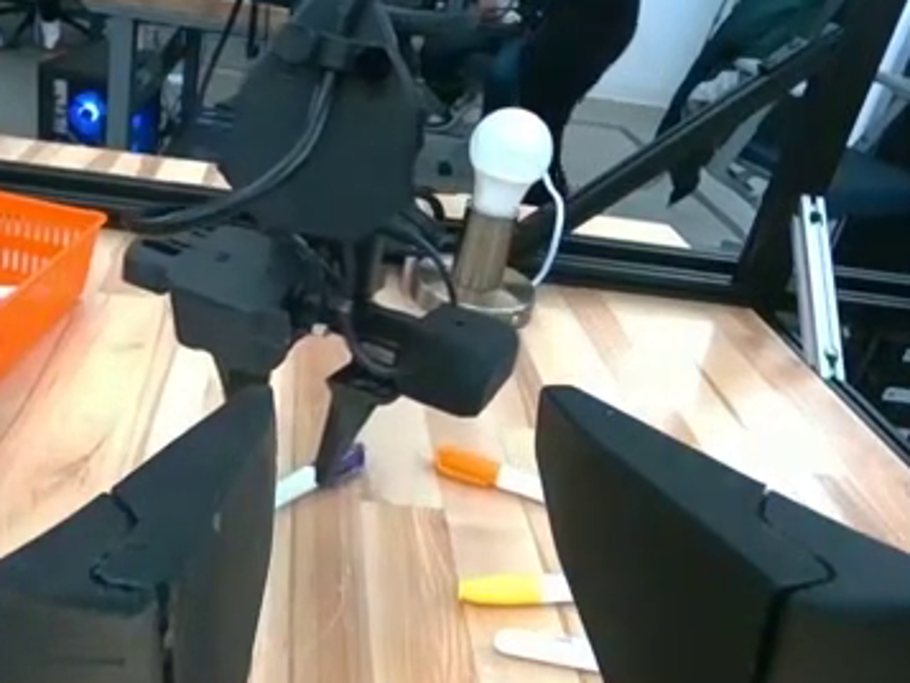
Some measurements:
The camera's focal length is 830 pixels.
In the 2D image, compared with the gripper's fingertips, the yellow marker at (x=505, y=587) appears lower.
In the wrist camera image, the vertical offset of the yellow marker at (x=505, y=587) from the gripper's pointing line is 202 millimeters down.
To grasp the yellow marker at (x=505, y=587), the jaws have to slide right.
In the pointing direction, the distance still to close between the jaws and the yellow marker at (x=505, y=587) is 210 millimeters.
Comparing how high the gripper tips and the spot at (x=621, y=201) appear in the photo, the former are lower.
